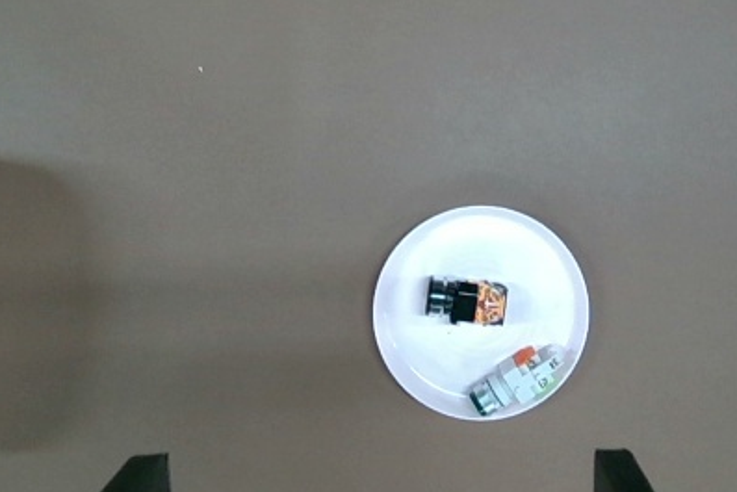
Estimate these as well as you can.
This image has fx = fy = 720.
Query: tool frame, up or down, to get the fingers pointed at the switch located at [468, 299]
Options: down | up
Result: down
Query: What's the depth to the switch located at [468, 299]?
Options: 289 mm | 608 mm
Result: 608 mm
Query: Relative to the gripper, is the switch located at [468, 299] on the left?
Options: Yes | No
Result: No
